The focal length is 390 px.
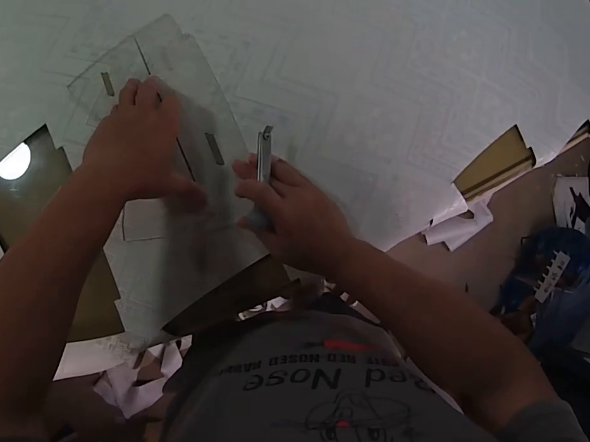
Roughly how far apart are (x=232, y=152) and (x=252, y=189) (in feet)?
0.244

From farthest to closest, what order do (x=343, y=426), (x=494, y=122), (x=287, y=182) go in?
(x=494, y=122) > (x=287, y=182) > (x=343, y=426)

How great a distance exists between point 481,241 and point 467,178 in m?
1.115

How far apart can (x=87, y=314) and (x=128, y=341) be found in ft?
0.199

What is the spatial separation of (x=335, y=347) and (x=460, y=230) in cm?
118.7

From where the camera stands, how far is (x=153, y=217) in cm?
42.7

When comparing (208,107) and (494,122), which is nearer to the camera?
(208,107)

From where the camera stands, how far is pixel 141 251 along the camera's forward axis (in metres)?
0.427

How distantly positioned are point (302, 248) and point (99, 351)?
11.03 inches

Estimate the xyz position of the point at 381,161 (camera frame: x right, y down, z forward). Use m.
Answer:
(0.108, -0.073, 0.469)

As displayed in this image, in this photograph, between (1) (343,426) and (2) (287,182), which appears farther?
(2) (287,182)

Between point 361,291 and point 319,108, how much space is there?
0.222 m

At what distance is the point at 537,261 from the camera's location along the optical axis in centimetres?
145.8

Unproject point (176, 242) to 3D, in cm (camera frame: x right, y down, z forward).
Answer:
(-13.6, 2.5, 43.1)

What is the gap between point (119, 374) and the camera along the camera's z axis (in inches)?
49.15

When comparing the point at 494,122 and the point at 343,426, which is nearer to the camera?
the point at 343,426

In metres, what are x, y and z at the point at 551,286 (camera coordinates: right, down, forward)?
(1.093, 0.265, 1.356)

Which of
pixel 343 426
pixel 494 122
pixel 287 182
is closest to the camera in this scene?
pixel 343 426

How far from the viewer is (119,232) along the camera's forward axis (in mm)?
423

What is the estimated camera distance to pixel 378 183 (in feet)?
1.538

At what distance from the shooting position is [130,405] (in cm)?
124.5

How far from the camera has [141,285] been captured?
0.428 m

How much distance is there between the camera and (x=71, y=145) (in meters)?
0.415
